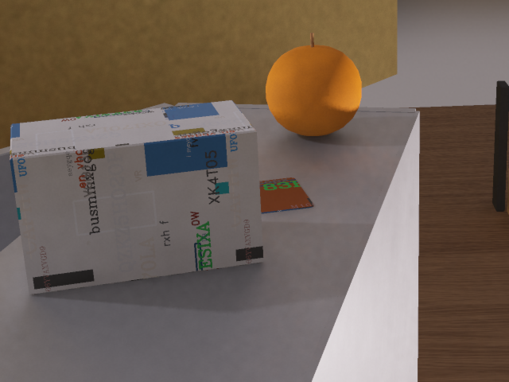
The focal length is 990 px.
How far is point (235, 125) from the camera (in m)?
0.52
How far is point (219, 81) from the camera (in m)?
4.80
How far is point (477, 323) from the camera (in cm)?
307.6
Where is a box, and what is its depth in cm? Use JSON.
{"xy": [136, 195], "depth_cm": 50.3}
